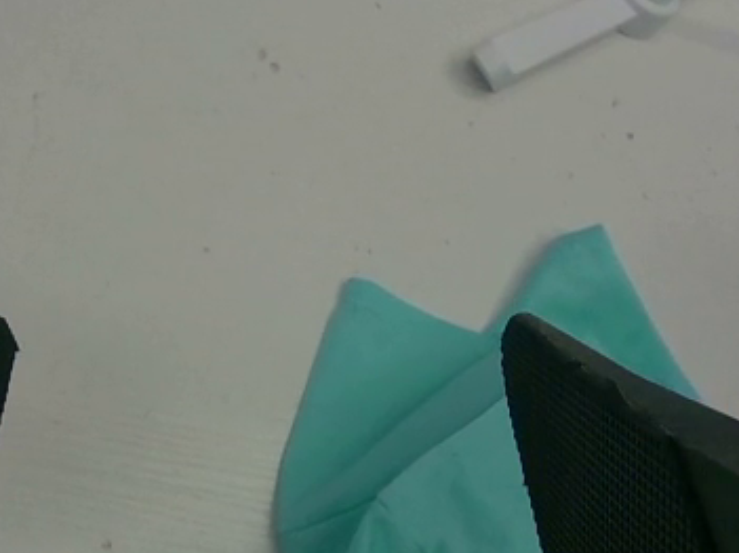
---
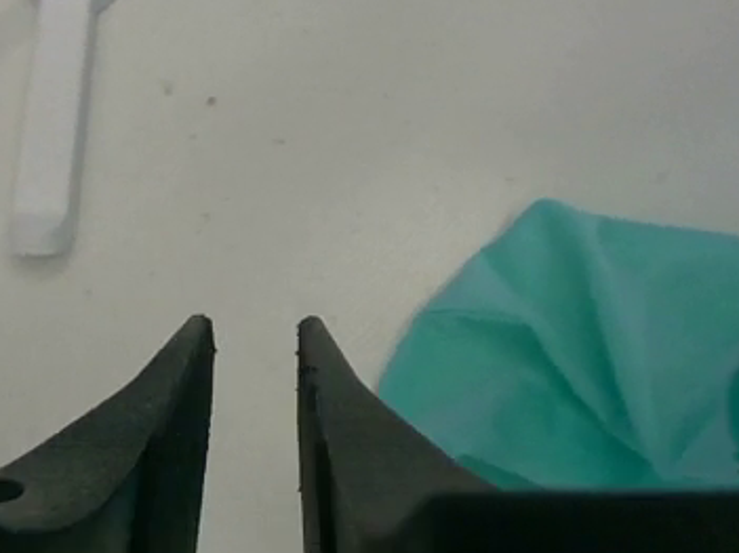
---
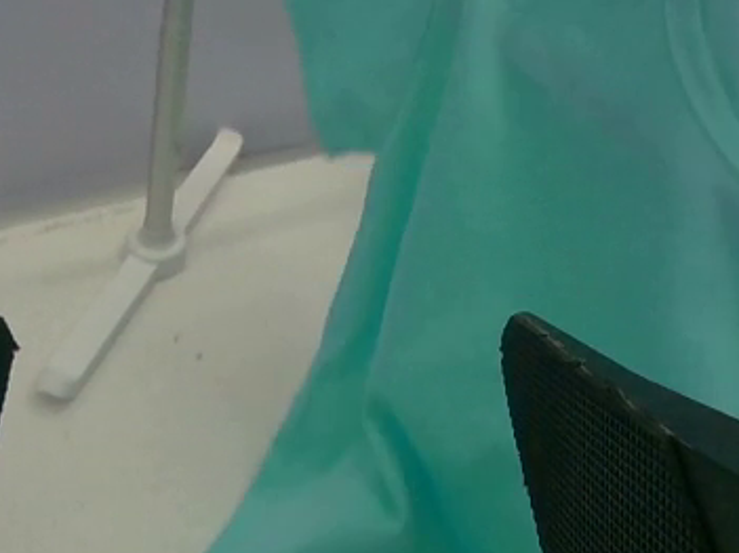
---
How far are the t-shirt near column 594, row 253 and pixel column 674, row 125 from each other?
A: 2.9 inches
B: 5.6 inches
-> A
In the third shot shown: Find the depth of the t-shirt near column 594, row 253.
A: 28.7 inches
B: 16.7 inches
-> B
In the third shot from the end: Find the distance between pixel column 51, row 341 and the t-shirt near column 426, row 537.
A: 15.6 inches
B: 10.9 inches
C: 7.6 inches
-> C
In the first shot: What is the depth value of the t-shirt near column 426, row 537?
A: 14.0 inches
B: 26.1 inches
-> A
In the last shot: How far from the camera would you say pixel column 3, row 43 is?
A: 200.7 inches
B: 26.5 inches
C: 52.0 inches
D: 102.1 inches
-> B
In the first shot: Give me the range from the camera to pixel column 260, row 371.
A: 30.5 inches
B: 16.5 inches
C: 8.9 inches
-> B
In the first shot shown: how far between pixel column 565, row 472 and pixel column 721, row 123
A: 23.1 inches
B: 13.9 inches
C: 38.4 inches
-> A
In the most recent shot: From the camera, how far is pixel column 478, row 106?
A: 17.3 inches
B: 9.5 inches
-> A
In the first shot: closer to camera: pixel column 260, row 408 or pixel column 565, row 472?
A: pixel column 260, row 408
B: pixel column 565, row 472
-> B
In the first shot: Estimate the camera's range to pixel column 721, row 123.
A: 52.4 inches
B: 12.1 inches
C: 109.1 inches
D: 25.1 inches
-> D
